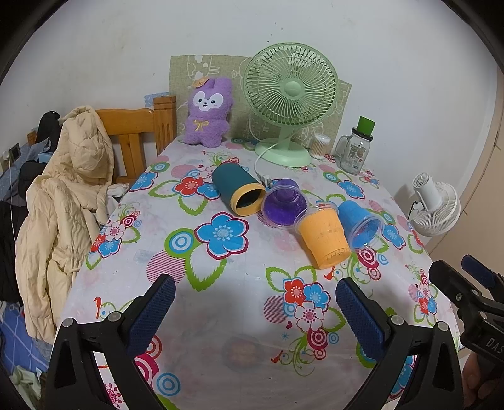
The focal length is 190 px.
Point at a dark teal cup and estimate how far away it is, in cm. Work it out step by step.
Pixel: (237, 189)
Edges: (226, 202), (250, 174)
Apparent span = sqrt((250 - 226)**2 + (202 - 174)**2) = 37 px
True span ~ 6.4 cm
Depth = focal length * true span / apparent span = 190 * 6.4 / 37 = 32.9 cm
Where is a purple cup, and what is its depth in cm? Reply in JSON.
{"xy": [285, 202], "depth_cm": 37.0}
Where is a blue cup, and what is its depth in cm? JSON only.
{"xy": [361, 225], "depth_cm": 27.4}
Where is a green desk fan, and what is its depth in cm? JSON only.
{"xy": [290, 104], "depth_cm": 36.7}
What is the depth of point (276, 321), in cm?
21.0
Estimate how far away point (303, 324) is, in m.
0.209
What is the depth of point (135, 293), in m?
0.202
